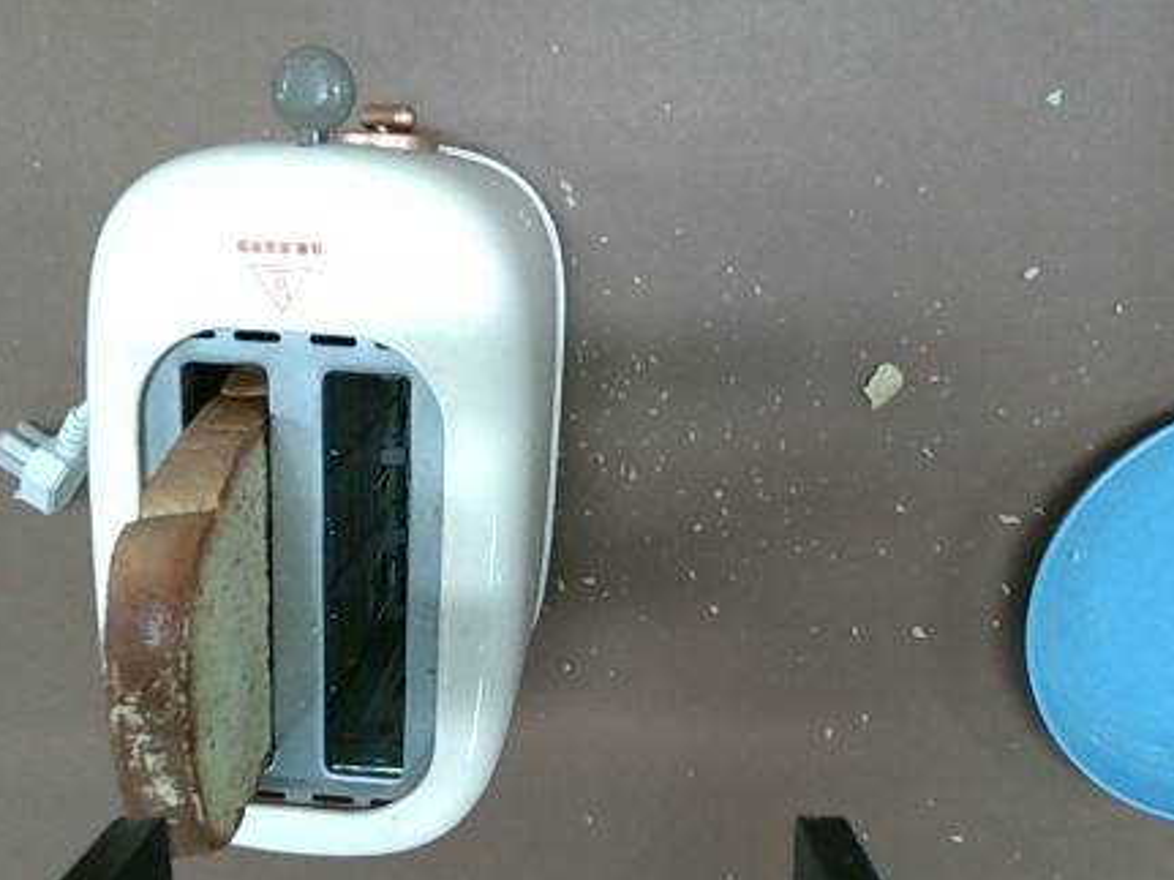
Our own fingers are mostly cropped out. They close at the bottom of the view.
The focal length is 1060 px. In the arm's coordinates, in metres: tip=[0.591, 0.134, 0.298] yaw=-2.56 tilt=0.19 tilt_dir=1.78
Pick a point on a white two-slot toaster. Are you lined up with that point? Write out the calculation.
White two-slot toaster: pixel (330, 265)
Going straight down, the gripper lands at: (579, 395)
Error right in the image ≈ -0.059 m
Error up in the image ≈ 0.074 m
Image right, in the arm's axes = (cos(yaw), sin(yaw)) = (cos(-2.56), sin(-2.56)) = (-0.836, -0.549)
Image up, in the arm's axes = (-sin(yaw), cos(yaw)) = (0.549, -0.836)
Move = error right · image right + error up · image up = -0.059 · (-0.836, -0.549) + 0.074 · (0.549, -0.836) = (0.090, -0.029) m
Target = tip + move = (0.591, 0.134) + (0.090, -0.029) = (0.681, 0.105) m
Distance to move = √(0.090² + (-0.029)²) = 0.095 m
Lined up (within 0.02 m)? 0.095 ≥ 0.02, so no
